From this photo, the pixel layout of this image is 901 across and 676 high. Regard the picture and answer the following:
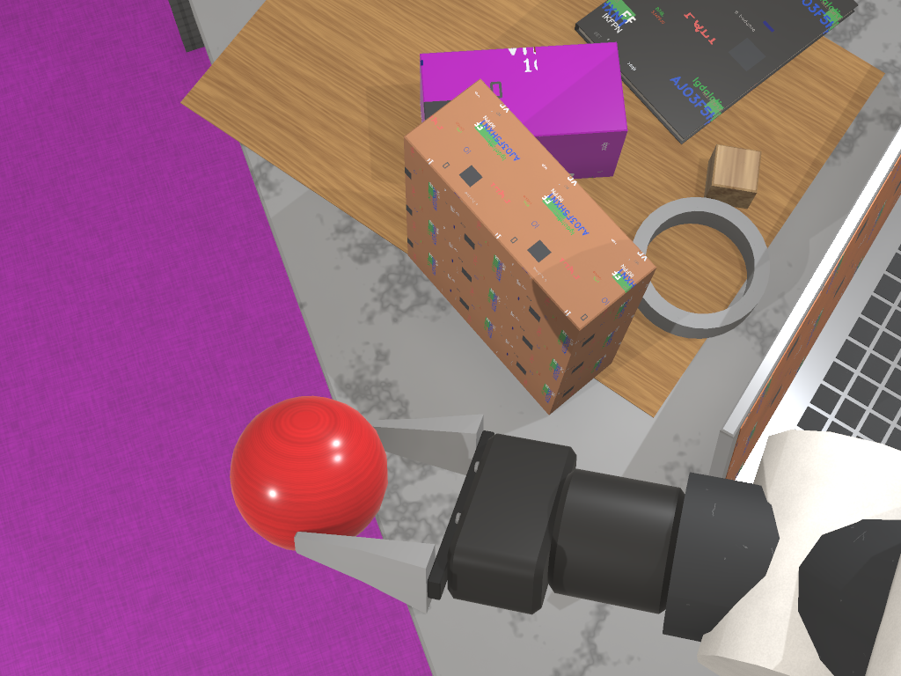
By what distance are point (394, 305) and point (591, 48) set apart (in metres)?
0.224

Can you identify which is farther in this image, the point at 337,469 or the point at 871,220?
the point at 871,220

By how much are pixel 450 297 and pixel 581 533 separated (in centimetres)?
38.5

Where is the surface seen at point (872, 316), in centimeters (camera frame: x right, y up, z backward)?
(29.4, 1.5, -96.3)

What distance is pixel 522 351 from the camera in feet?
2.935

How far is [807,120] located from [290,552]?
31.77 inches

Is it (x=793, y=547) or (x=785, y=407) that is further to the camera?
(x=785, y=407)

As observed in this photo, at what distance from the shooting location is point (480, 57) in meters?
0.942

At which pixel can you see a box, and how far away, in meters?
(519, 246), 0.774 meters

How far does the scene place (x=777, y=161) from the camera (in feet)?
3.308

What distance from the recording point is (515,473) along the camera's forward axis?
629 mm

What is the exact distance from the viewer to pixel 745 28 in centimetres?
102.8

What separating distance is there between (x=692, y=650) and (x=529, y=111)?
37.4 centimetres

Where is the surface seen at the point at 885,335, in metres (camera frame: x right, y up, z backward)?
(0.302, 0.002, -0.959)

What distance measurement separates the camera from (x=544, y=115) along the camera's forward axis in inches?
36.62

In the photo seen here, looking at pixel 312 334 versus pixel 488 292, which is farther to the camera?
pixel 312 334

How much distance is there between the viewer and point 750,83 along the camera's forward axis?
3.331 feet

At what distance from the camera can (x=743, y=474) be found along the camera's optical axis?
930 mm
